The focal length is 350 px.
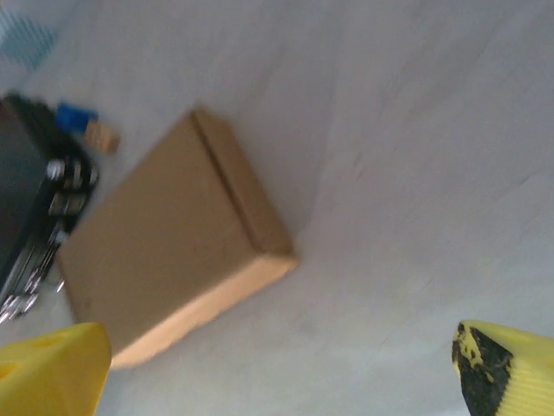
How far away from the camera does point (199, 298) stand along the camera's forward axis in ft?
1.001

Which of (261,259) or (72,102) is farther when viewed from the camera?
(72,102)

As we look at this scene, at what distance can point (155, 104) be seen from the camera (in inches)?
16.82

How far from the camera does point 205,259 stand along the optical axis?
11.87 inches

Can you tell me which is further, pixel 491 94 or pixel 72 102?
pixel 72 102

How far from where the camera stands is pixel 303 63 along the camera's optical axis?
325 mm

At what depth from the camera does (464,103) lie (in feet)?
0.836

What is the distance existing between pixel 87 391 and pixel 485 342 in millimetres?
97

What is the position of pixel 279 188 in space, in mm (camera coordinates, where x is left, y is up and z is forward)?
(-3, 18, 332)

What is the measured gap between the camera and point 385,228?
0.280 metres

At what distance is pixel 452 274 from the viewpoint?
25.5 cm

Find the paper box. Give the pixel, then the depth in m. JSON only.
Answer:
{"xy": [165, 244], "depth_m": 0.328}

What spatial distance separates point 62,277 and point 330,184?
348 millimetres

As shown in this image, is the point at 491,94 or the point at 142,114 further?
the point at 142,114

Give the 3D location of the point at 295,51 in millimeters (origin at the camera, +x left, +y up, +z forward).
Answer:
(-18, 150, 330)

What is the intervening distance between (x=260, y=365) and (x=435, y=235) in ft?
0.672

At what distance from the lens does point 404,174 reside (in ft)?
0.902

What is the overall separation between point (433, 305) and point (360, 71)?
0.200 metres
